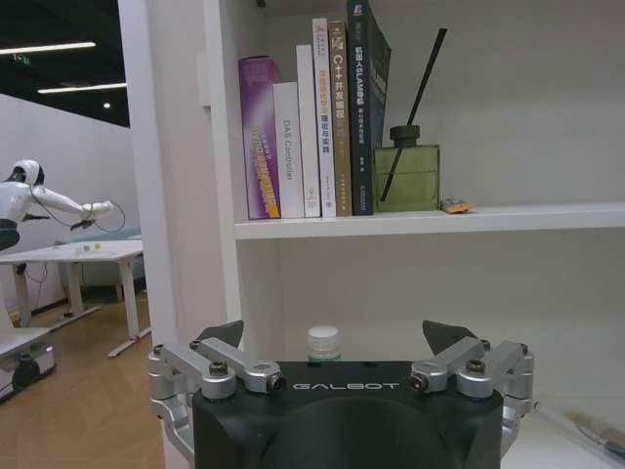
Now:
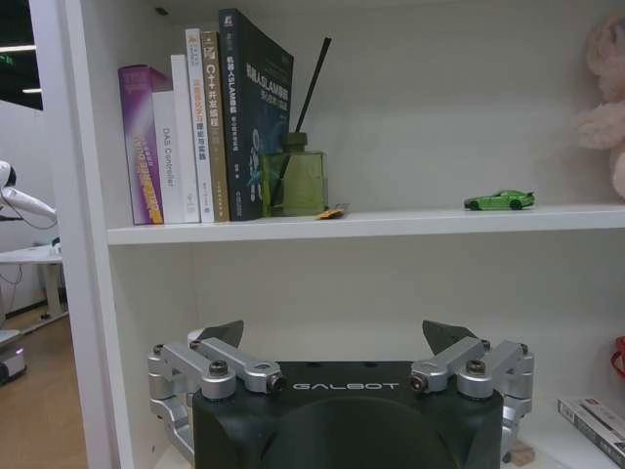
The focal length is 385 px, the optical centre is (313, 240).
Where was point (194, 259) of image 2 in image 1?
[281, 255]
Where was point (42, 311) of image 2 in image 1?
[64, 309]
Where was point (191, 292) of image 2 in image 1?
[279, 289]
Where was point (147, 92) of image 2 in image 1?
[268, 83]
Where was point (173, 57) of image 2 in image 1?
[298, 47]
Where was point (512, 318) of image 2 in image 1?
[610, 316]
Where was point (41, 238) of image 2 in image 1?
[63, 237]
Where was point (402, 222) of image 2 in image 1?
[549, 216]
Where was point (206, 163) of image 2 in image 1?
[329, 156]
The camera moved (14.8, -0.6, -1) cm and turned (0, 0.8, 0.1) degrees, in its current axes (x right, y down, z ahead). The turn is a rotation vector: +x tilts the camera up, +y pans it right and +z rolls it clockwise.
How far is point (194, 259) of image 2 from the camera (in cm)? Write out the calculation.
Same point in image 1: (281, 255)
Lens distortion: small
Corrected for the turn = (281, 255) rotated by (0, -0.8, -0.1) degrees = (276, 255)
Shift in x = 276 - 194 = 82 px
Pixels from centre = 276 - 313 = -37 px
Depth = (focal length * move right - pixels from centre * move ahead) / shift = (385 * 14.8 - (-37) * (-1)) / 82 = (5698 - 37) / 82 = 5661 / 82 = 69.0 cm
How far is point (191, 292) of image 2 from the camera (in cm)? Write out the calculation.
Same point in image 1: (279, 289)
Lens distortion: small
Corrected for the turn = (279, 289) rotated by (0, -0.8, -0.1) degrees = (274, 289)
Shift in x = 274 - 191 = 83 px
Pixels from centre = 274 - 313 = -39 px
Depth = (focal length * move right - pixels from centre * move ahead) / shift = (385 * 14.8 - (-39) * (-1)) / 83 = (5698 - 39) / 83 = 5659 / 83 = 68.2 cm
